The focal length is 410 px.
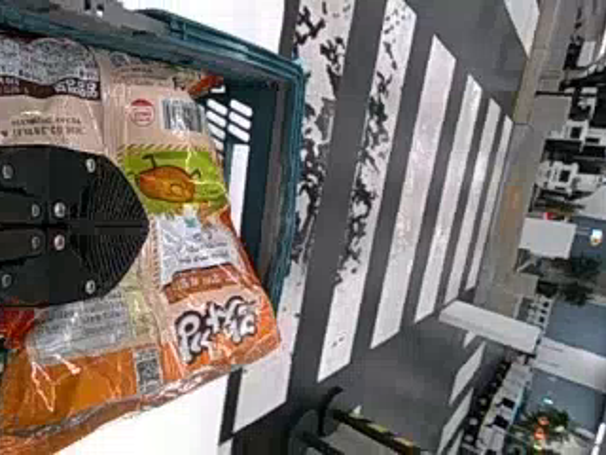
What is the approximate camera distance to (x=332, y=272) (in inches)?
92.10

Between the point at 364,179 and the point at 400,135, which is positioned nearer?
the point at 364,179

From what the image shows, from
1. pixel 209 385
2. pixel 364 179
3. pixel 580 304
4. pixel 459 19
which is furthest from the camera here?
pixel 580 304

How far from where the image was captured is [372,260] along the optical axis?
276.7 centimetres

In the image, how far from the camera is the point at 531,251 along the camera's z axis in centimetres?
773.2

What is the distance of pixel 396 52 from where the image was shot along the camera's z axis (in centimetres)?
239.0

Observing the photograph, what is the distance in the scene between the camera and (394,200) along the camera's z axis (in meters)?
2.86

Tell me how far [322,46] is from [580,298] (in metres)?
13.41

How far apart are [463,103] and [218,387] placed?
11.976ft

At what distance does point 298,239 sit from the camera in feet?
6.53

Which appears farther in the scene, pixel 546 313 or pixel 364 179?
pixel 546 313

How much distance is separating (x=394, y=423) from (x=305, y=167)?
323.7 centimetres

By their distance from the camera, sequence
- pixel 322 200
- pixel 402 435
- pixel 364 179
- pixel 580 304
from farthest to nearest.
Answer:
pixel 580 304, pixel 402 435, pixel 364 179, pixel 322 200

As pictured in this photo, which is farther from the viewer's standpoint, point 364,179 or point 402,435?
point 402,435

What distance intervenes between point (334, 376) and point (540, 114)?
16.002ft

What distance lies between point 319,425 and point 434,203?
1997 mm

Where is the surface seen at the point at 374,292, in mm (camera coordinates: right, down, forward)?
(486, 455, 2909)

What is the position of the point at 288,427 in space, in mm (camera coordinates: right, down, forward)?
(-84, 1135, 2325)

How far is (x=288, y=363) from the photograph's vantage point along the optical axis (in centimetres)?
216.6

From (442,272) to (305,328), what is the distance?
8.076 ft

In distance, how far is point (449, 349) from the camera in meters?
5.41

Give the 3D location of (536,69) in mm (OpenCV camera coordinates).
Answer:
(2949, -2009, 5418)

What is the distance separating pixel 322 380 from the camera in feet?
8.39
